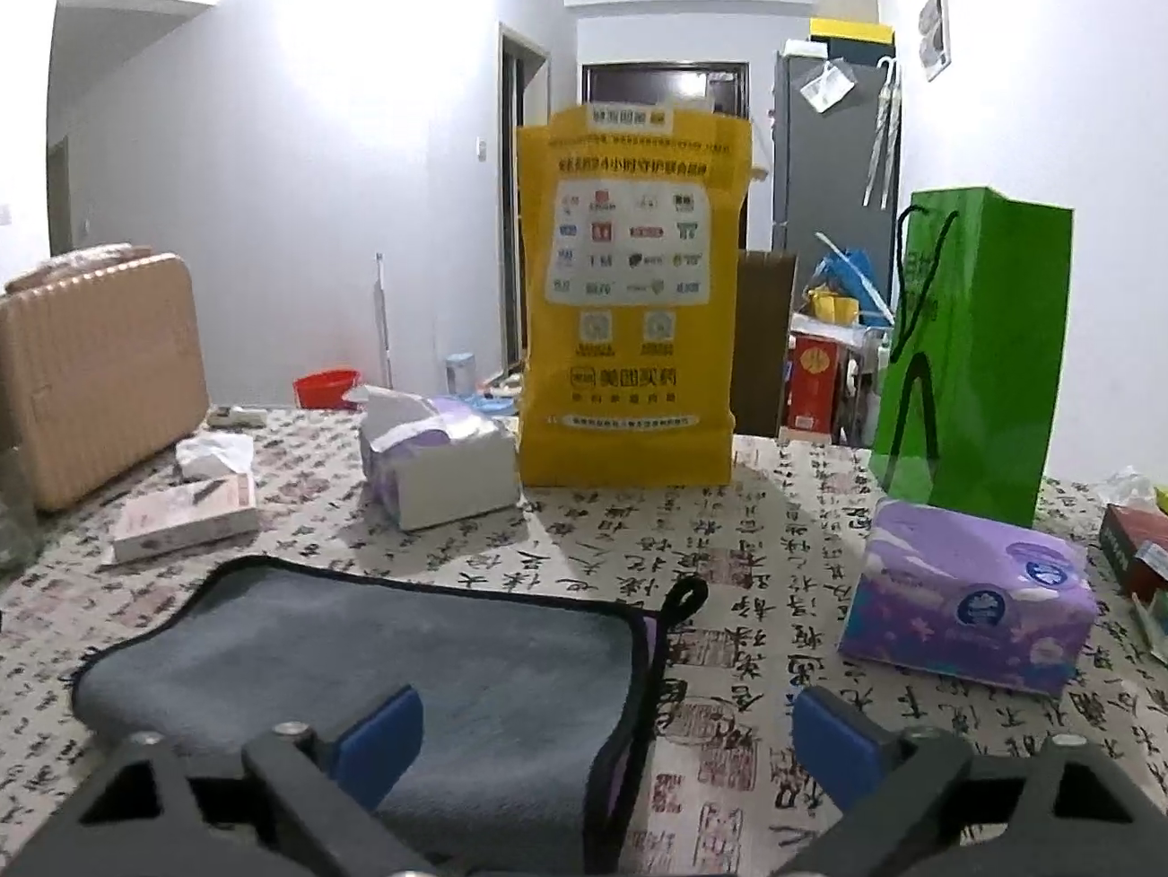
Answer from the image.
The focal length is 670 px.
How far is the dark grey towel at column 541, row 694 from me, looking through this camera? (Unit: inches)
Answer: 12.0 inches.
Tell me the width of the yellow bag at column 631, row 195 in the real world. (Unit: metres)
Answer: 0.159 metres.
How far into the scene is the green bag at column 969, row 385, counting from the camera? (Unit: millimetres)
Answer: 417 millimetres.
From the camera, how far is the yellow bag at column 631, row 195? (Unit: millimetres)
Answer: 421 millimetres.
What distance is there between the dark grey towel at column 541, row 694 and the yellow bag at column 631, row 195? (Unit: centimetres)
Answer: 33.4 centimetres.
